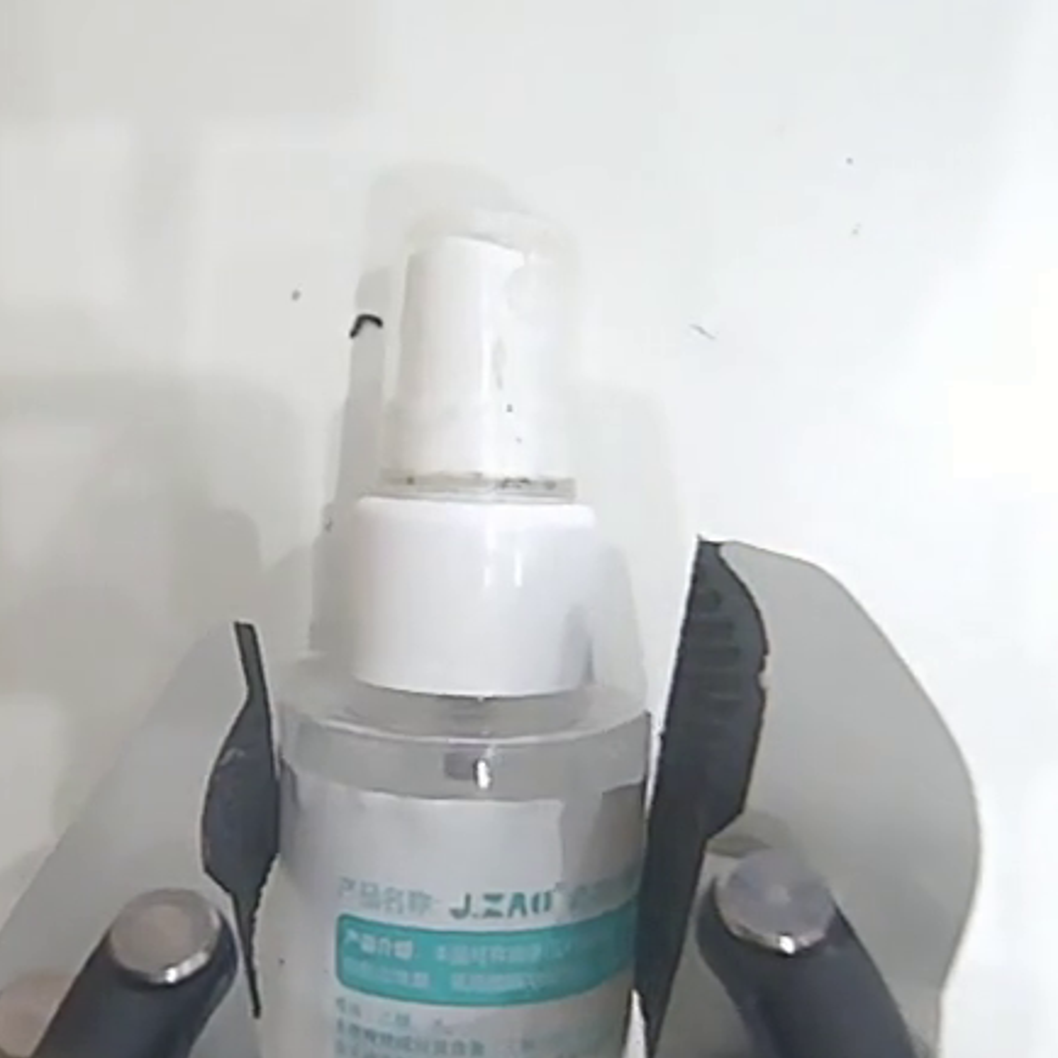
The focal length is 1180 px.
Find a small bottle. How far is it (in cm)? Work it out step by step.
Location: (454, 888)
Opposite edges: (282, 812), (642, 836)
Apparent size = √((642 - 282)² + (836 - 812)²) = 361 px
Actual size ≈ 3.4 cm
Depth = focal length × actual size / apparent size = 1180 × 3.4 / 361 = 11.1 cm
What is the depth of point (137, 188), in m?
0.141
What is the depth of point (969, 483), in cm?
13.8
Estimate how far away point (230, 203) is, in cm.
14.0
